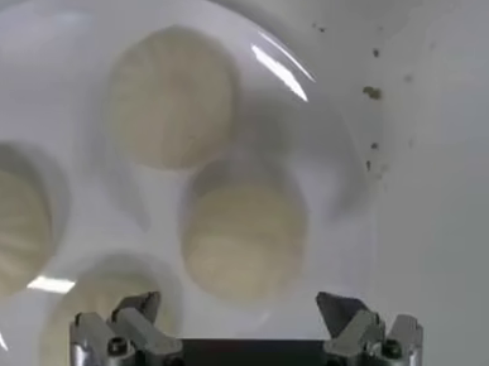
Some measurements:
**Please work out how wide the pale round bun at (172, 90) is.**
approximately 3 in

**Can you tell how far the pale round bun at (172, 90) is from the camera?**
approximately 10 in

